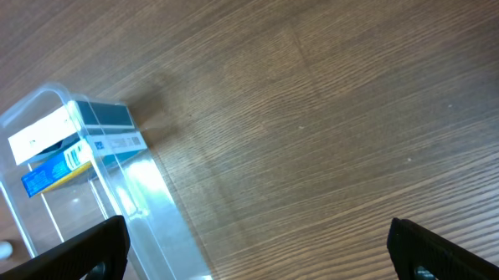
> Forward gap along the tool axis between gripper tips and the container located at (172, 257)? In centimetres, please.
18.6 centimetres or so.
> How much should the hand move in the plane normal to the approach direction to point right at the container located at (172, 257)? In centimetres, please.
You'd move 12.7 centimetres to the left and 23.5 centimetres down.
